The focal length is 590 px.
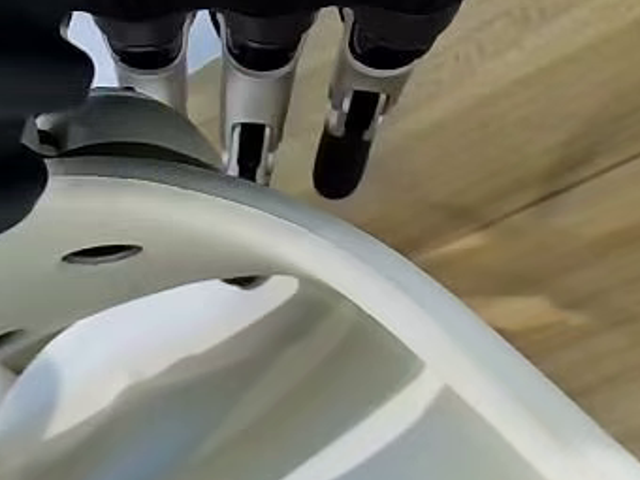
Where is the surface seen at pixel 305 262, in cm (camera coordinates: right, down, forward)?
(-0.3, 0.5, 12.2)

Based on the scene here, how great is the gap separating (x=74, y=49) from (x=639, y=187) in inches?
15.02

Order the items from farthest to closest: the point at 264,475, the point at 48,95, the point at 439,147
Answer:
the point at 439,147
the point at 264,475
the point at 48,95

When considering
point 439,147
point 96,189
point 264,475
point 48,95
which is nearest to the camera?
point 48,95

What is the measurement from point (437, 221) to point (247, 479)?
29.8cm

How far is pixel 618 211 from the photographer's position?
0.385m

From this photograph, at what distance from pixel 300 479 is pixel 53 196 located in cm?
8.6

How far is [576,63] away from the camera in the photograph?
1.288 ft

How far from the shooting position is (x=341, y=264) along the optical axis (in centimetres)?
12.0

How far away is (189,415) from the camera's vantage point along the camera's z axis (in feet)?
0.497

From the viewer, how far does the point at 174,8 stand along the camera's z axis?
0.285ft

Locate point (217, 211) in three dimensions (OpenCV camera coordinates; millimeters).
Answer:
(-20, -6, 114)

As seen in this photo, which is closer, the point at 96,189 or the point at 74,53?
the point at 74,53

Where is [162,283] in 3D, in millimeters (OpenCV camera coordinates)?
(-35, 10, 130)

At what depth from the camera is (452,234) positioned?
411 millimetres

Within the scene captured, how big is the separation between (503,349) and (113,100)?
3.79 inches

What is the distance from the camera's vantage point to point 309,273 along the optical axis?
126mm

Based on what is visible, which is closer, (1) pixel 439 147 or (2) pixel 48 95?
(2) pixel 48 95

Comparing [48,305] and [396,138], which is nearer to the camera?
[48,305]

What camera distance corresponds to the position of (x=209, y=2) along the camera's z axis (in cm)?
8.8

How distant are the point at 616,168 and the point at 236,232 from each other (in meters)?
0.328

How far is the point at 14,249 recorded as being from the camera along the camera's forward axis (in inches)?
4.11

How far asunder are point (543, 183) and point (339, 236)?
30.5 cm
